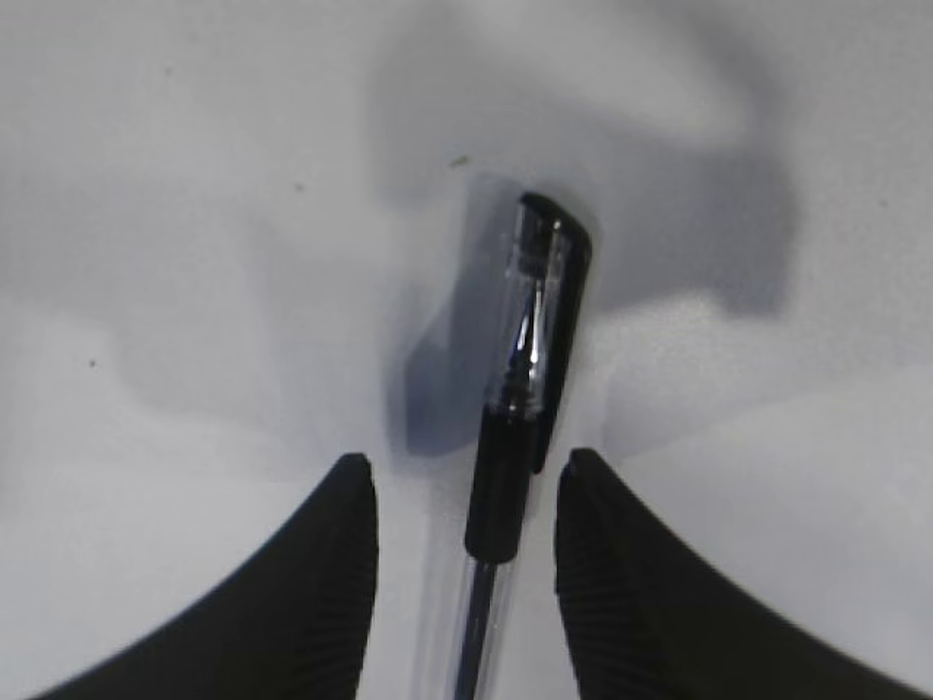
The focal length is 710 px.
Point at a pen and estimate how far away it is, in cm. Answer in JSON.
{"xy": [548, 255], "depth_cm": 11.2}
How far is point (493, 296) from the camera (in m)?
0.122
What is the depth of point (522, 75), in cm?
10.9
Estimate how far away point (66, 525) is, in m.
0.146
